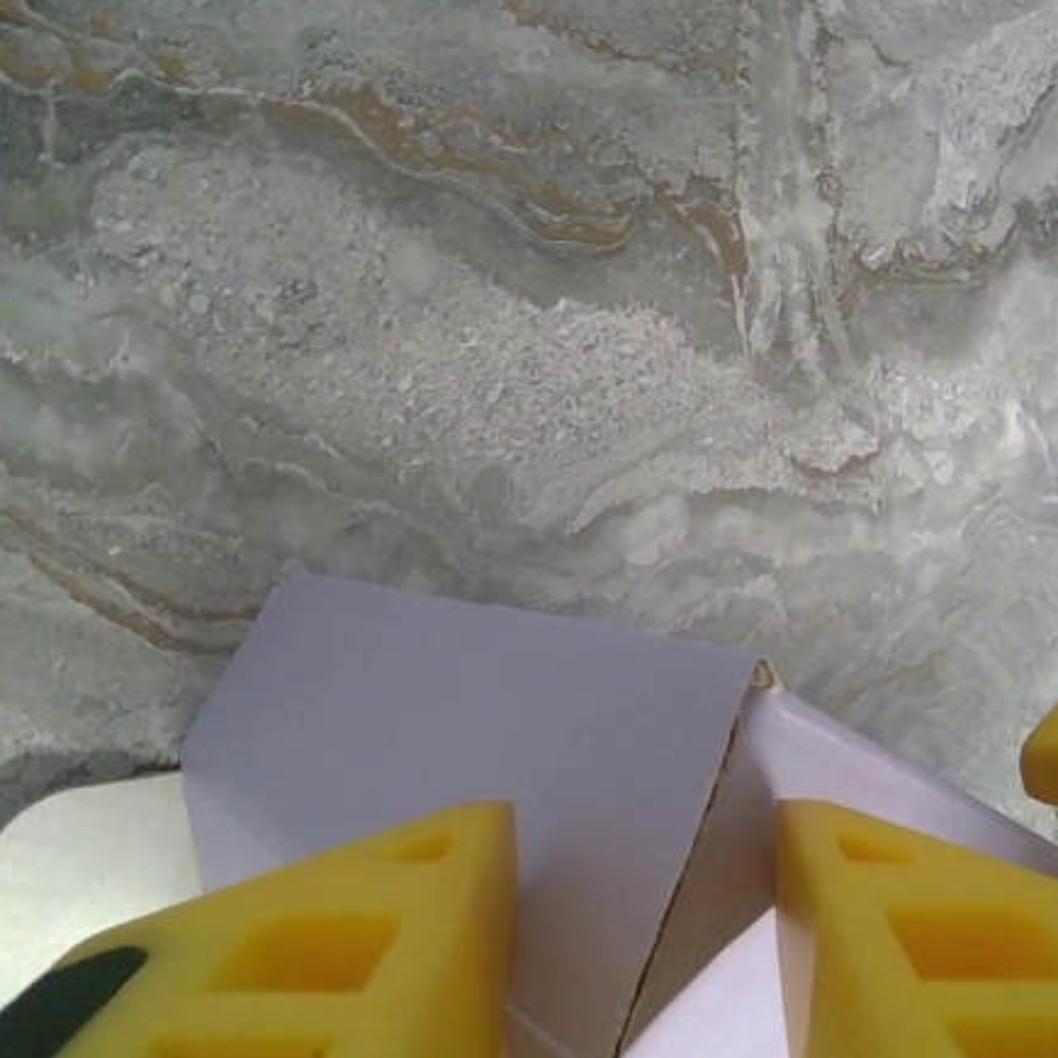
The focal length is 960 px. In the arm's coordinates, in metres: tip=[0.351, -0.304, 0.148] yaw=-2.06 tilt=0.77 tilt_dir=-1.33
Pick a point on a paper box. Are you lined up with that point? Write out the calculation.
Paper box: pixel (368, 708)
Spot straight below the gripper: (640, 856)
Error right in the picture ≈ -0.006 m
Error up in the picture ≈ 0.007 m
Picture right, in the arm's axes = (cos(yaw), sin(yaw)) = (cos(-2.06), sin(-2.06)) = (-0.470, -0.883)
Picture up, in the arm's axes = (-sin(yaw), cos(yaw)) = (0.883, -0.470)
Move = error right · picture right + error up · picture up = -0.006 · (-0.470, -0.883) + 0.007 · (0.883, -0.470) = (0.009, 0.002) m
Target = tip + move = (0.351, -0.304) + (0.009, 0.002) = (0.360, -0.302) m
Distance to move = √(0.009² + 0.002²) = 0.009 m
Lined up (within 0.02 m)? 0.009 < 0.02, so yes
